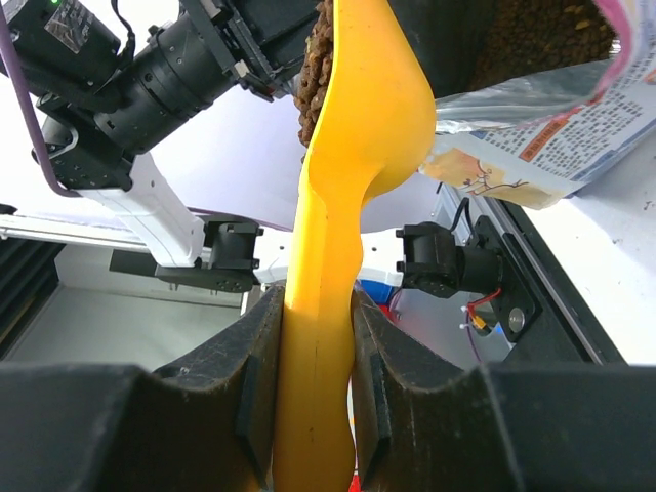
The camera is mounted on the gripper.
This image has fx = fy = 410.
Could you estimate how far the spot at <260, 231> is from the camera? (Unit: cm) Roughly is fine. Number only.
55
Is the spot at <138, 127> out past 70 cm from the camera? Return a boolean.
False
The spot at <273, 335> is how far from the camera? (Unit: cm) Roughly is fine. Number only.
11
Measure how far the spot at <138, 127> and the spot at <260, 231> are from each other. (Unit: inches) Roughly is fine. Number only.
10
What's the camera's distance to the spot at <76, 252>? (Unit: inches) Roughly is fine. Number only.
118
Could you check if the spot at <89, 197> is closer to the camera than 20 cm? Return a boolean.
False
